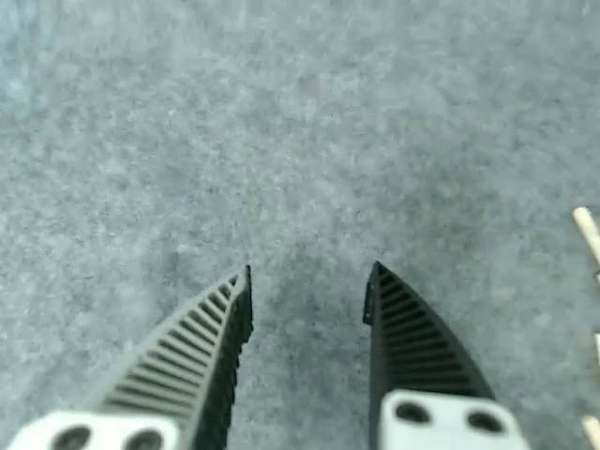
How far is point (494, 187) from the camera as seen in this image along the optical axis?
16.3 centimetres

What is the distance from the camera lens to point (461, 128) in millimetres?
166

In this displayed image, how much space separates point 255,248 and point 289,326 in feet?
0.098

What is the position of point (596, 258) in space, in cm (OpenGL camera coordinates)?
(11.3, -1.1, -16.0)

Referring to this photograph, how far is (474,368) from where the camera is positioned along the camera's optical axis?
0.284ft

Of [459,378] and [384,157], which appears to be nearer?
[459,378]

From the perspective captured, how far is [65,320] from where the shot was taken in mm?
142

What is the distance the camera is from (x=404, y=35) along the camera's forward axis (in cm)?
17.2

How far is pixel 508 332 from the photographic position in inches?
6.05

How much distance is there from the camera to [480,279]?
156 millimetres

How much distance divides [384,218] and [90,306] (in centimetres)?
10.7

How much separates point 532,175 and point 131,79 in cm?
15.7

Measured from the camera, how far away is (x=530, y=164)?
0.544 feet

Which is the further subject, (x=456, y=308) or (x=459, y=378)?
(x=456, y=308)

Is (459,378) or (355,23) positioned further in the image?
(355,23)

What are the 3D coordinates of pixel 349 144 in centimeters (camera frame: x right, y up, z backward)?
(1.9, 3.2, -16.1)

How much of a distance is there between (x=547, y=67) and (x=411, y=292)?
0.126 metres

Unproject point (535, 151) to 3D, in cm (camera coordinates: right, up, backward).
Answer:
(9.3, 3.1, -16.7)

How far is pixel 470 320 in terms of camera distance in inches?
6.03

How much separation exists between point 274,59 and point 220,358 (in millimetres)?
119

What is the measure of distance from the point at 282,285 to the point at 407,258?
0.153ft
